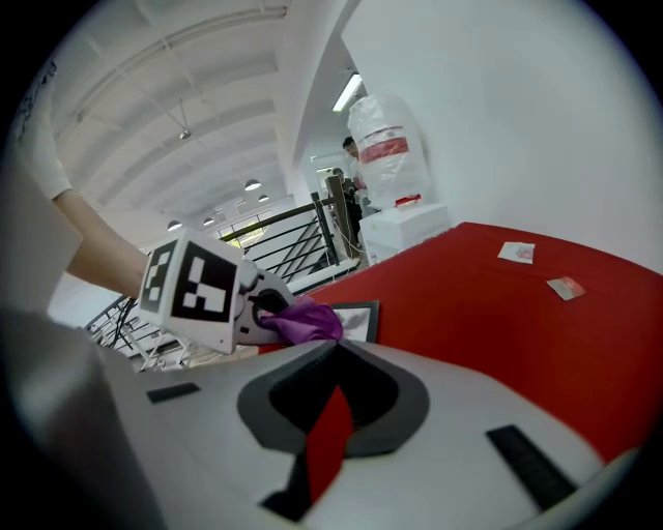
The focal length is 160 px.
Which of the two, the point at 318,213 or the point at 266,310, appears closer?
the point at 266,310

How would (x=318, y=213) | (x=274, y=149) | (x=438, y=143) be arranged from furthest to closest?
(x=274, y=149) → (x=318, y=213) → (x=438, y=143)

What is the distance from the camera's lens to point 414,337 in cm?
20.1

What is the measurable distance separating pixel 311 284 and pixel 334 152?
3693mm

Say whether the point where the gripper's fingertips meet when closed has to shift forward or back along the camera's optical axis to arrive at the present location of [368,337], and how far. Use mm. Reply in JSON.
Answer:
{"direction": "forward", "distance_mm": 109}

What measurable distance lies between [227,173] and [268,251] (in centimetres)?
362.8

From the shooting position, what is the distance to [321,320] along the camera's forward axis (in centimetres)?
20.6

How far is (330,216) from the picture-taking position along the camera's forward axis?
2.105 metres

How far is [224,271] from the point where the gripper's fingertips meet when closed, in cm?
9.4

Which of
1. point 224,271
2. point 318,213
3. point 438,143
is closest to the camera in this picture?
point 224,271

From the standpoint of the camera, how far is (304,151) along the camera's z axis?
2.647 m

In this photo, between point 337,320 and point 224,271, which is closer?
point 224,271

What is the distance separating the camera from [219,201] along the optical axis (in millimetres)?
4159

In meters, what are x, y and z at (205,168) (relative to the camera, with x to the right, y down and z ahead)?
(-3.604, -2.683, 3.245)

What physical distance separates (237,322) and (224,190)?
5667 mm

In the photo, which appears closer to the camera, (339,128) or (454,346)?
(454,346)

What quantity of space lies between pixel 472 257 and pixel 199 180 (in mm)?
5909

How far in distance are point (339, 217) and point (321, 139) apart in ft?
9.768

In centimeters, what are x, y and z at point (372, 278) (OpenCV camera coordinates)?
(9.5, 3.8, 38.1)

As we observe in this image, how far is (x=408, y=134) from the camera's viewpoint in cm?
42.9

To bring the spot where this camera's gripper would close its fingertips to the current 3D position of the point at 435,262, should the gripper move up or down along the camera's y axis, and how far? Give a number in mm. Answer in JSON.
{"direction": "up", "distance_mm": 56}

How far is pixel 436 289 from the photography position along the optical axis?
27.3 cm

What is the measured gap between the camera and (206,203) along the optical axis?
4.087 metres

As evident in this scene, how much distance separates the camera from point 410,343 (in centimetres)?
19.6

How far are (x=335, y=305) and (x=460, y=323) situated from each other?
0.739ft

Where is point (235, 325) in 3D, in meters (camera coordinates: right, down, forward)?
(-0.102, 0.064, 0.140)

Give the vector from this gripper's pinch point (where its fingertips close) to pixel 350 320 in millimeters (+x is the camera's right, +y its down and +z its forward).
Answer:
(36, 47, 157)
